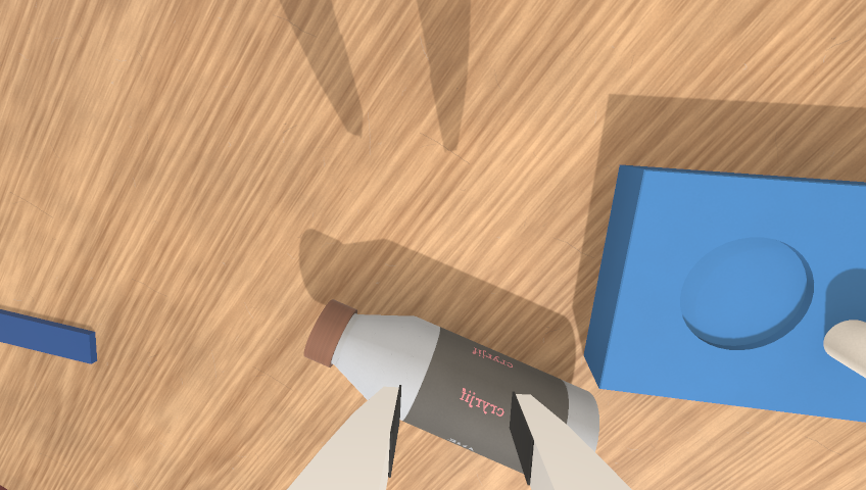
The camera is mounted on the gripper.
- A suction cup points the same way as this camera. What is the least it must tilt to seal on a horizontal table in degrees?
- 17 degrees
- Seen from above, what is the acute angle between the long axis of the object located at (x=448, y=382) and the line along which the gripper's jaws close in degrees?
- 19 degrees
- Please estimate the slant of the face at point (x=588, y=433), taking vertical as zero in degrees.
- 45 degrees
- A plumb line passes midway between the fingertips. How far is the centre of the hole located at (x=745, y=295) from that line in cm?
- 11.5 cm
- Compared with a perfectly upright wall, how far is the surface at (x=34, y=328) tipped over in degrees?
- 89 degrees
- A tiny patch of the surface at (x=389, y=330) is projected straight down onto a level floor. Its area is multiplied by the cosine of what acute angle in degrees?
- 70 degrees
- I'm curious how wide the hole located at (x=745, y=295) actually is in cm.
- 4.9 cm
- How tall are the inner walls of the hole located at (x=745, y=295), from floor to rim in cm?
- 0.4 cm
